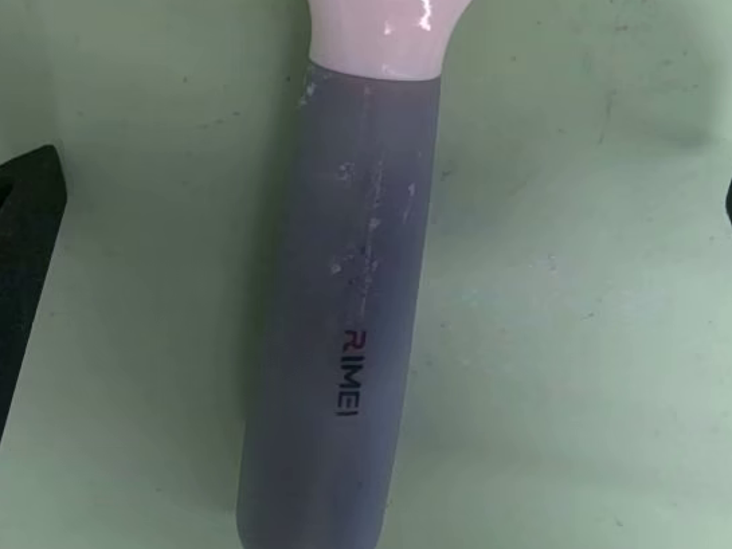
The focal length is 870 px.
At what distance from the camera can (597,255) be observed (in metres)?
0.135

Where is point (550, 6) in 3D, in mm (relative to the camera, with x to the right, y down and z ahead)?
(24, -36, 116)

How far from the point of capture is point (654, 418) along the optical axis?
15.3 cm

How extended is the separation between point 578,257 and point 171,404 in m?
0.067

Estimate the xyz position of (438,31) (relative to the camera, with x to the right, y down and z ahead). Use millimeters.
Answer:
(8, -29, 102)

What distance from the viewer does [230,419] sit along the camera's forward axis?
0.140 m

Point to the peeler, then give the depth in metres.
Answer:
(340,321), 0.111 metres

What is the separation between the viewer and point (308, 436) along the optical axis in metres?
0.119

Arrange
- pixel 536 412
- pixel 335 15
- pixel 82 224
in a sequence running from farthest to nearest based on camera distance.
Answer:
pixel 536 412 > pixel 82 224 > pixel 335 15

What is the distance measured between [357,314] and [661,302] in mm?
57

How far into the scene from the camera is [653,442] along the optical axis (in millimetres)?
155

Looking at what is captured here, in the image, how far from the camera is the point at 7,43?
0.107 m

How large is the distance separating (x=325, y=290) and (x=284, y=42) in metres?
0.033

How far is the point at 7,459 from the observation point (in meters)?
0.137

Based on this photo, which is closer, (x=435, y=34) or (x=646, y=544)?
(x=435, y=34)

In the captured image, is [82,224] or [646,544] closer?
[82,224]

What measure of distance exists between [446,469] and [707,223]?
0.058m

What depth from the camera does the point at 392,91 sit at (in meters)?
0.101
